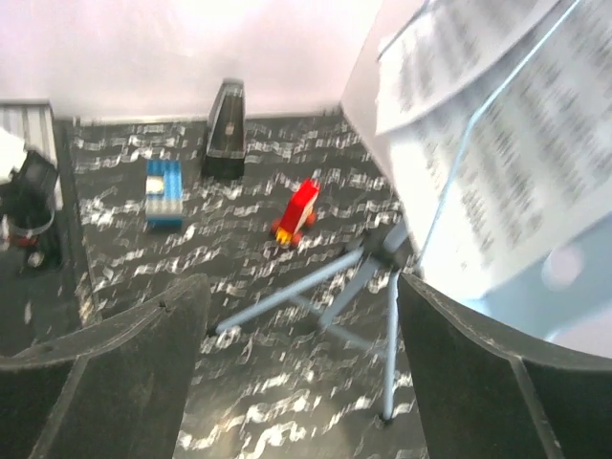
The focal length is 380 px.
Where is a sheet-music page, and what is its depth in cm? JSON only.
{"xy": [455, 42], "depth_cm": 29.4}
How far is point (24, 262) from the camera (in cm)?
59.7
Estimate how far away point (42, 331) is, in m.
0.55
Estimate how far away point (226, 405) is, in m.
0.57
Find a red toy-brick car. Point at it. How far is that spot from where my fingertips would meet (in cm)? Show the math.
Where the fingertips would meet: pixel (302, 283), depth ≈ 14.9 cm
Red toy-brick car: pixel (298, 215), depth ≈ 69.3 cm
Forward = object depth − fingertip depth = 69.3 − 14.9 = 54.4 cm
Right of the fingertips ≈ -1.3 cm
Down from the fingertips ≈ -5.2 cm
Distance = √(forward² + right² + down²) = √(54.4² + (-1.3)² + (-5.2)²) = 54.7 cm
